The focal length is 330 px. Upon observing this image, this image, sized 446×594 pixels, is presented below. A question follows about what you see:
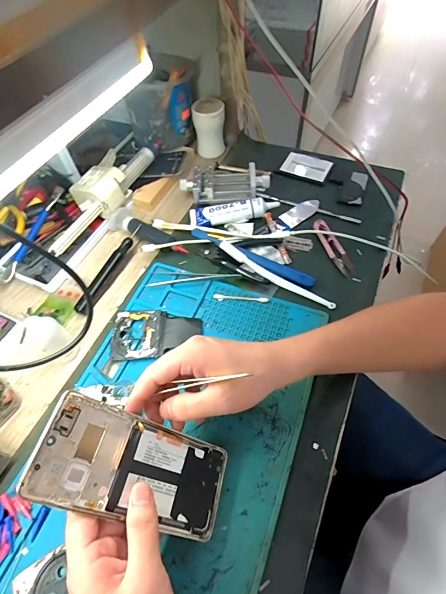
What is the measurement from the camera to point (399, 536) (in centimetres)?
35.1

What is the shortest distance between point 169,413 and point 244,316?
174mm

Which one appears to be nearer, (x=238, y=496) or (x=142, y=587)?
(x=142, y=587)

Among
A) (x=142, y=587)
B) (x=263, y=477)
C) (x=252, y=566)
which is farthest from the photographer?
(x=263, y=477)

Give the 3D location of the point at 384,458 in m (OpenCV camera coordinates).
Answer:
(0.261, 0.261, 0.537)

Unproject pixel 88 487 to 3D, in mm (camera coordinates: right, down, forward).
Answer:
(-101, 143, 249)

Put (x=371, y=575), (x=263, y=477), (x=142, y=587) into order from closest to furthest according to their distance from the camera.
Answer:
(x=142, y=587) → (x=263, y=477) → (x=371, y=575)

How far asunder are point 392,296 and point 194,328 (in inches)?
18.49

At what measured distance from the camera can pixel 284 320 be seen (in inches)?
16.34

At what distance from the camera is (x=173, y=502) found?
0.278 metres

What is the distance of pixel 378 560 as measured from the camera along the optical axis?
363 millimetres

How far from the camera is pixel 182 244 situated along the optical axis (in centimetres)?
48.0

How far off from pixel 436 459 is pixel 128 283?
543 millimetres

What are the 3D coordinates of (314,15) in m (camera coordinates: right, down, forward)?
(0.278, -0.862, 1.018)

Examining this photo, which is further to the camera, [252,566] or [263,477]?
[263,477]

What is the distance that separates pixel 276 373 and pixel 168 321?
0.181m

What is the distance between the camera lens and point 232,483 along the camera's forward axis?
1.056 feet

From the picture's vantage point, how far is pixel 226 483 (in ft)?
1.059

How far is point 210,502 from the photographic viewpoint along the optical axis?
11.68 inches

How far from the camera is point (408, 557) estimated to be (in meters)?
0.321

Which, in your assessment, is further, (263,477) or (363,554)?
(363,554)

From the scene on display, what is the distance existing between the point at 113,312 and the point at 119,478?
0.743ft

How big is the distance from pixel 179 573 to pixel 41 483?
0.489 feet
